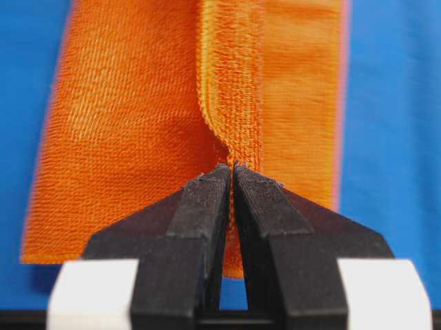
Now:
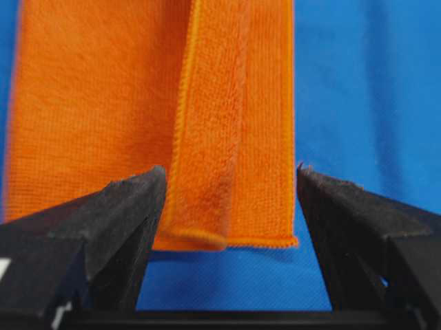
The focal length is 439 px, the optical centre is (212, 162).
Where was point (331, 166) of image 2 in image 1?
[373, 198]
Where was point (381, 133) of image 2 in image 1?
[423, 170]
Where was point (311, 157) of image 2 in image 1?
[355, 189]
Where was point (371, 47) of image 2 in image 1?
[415, 86]
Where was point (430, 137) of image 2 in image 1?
out of view
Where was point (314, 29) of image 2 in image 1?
[361, 65]
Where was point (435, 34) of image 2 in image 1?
out of view
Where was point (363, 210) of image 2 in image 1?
on the gripper
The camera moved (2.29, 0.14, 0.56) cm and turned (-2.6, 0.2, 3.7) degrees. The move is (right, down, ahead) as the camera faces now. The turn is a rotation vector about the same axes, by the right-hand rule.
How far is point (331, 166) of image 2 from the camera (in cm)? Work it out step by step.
Same point in image 1: (373, 198)
Lens distortion: small
With the camera's turn undone = (373, 198) rotated by (2.6, -0.2, -3.7) degrees = (372, 168)
Disparity in x = 372 - 331 = 41 px
Pixels from centre = 372 - 212 = 160 px
Depth = (focal length · move right - pixels from centre · move ahead) / disparity = (439 · 2.29 - 160 · 0.56) / 41 = (1005.31 - 89.6) / 41 = 915.71 / 41 = 22.3 cm
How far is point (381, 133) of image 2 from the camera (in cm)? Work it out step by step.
Same point in image 1: (423, 170)
Lens distortion: small
With the camera's turn undone = (423, 170) rotated by (2.6, -0.2, -3.7) degrees = (421, 137)
Disparity in x = 421 - 381 = 40 px
Pixels from centre = 421 - 212 = 209 px
Depth = (focal length · move right - pixels from centre · move ahead) / disparity = (439 · 2.29 - 209 · 0.56) / 40 = (1005.31 - 117.04) / 40 = 888.27 / 40 = 22.2 cm
